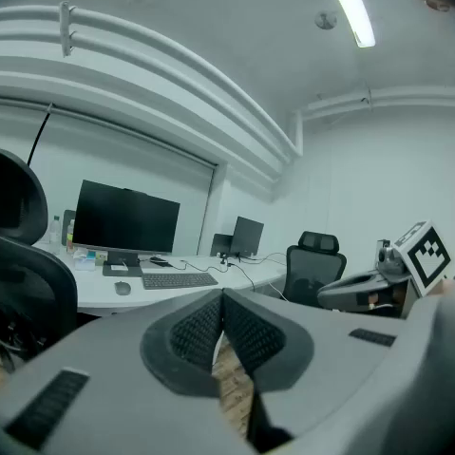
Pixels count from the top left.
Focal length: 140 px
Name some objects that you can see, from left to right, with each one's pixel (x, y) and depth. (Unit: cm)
computer mouse: [123, 288]; 49.3 cm
black computer monitor: [125, 223]; 66.9 cm
black keyboard: [150, 281]; 62.8 cm
black computer monitor: [245, 241]; 154.6 cm
black mesh office chair: [316, 262]; 105.5 cm

